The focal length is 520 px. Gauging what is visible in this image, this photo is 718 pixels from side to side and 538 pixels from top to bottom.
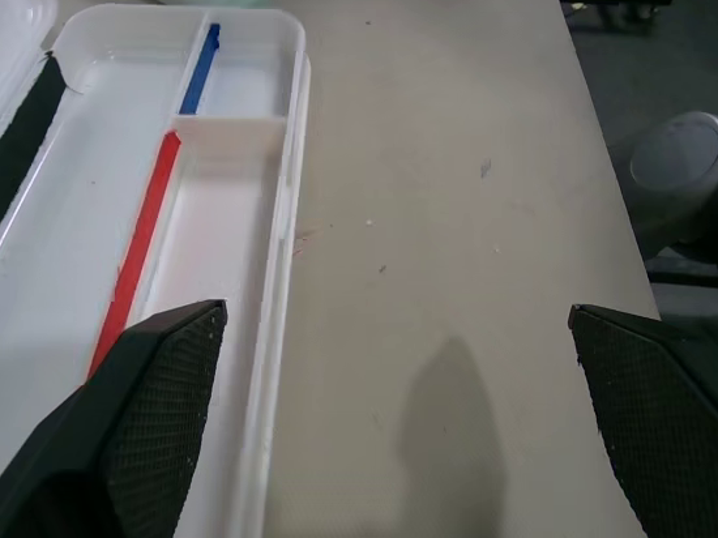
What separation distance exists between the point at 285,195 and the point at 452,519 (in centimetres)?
9.0

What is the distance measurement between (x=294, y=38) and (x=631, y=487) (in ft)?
0.56

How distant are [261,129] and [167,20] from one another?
0.07m

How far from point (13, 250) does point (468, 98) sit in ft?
0.49

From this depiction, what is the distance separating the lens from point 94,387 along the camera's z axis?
65 mm

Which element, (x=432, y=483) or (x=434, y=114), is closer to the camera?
(x=432, y=483)

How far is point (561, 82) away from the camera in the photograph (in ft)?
0.61

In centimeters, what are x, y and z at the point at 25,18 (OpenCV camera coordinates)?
(-11.3, -8.5, 17.5)

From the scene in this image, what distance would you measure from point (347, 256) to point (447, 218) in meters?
0.03

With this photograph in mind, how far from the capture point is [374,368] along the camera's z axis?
0.12 metres

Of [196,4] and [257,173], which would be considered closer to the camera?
[257,173]

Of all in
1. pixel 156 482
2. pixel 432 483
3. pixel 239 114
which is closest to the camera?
pixel 156 482

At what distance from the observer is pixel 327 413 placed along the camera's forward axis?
0.12 m

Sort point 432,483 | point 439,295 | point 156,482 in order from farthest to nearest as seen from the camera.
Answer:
1. point 439,295
2. point 432,483
3. point 156,482

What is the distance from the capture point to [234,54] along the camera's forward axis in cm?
18.5

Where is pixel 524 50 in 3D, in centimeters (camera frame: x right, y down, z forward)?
(6.3, -8.4, 19.7)

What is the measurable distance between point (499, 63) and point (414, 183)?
0.07 meters

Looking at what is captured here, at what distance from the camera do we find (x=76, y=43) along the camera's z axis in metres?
0.18

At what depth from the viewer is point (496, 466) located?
0.362 ft

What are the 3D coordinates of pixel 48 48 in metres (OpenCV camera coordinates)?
(-0.108, -0.076, 0.179)

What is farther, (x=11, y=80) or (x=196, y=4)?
(x=196, y=4)

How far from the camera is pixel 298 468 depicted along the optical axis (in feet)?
0.35

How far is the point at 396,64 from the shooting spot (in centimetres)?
19.0
